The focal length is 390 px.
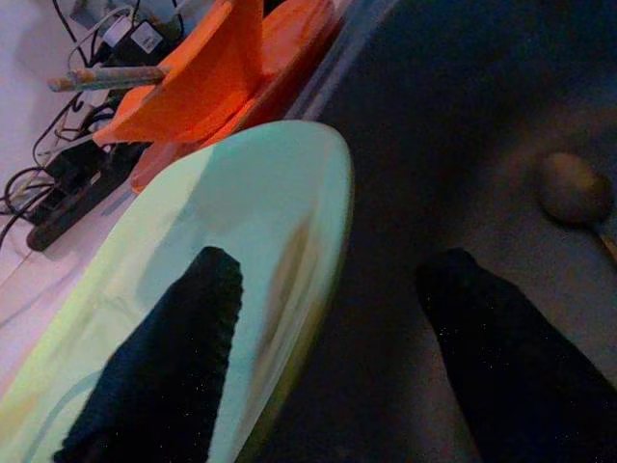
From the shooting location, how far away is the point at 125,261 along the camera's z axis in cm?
23.7

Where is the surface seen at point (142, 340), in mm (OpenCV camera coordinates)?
(-29, 20, 67)

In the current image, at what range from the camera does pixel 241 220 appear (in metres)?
0.176

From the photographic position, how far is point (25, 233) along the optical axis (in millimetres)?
651

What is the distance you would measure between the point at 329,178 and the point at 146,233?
0.542ft

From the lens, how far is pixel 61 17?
710mm

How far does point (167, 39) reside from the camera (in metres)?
0.613

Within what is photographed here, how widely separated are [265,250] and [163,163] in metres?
0.232

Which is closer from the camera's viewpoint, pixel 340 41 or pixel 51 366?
pixel 51 366

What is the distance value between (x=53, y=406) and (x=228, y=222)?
13.1 cm

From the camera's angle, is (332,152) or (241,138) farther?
(241,138)

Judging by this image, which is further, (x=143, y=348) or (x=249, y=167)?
(x=249, y=167)

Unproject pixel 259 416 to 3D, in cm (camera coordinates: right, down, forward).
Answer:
(-1.0, 3.9, 7.9)

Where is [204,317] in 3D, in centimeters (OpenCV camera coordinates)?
(-2.0, 1.7, 7.4)

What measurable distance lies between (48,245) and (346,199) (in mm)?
650

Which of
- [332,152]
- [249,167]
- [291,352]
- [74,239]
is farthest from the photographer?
[74,239]

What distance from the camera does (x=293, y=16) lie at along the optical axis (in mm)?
330

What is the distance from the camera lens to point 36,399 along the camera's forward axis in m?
0.201

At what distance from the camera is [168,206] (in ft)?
0.762

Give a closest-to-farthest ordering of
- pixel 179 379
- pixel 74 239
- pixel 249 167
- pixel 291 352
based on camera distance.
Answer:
1. pixel 179 379
2. pixel 291 352
3. pixel 249 167
4. pixel 74 239

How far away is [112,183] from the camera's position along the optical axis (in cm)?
51.4

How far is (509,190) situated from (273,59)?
22.0 cm

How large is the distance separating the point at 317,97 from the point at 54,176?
1.434ft
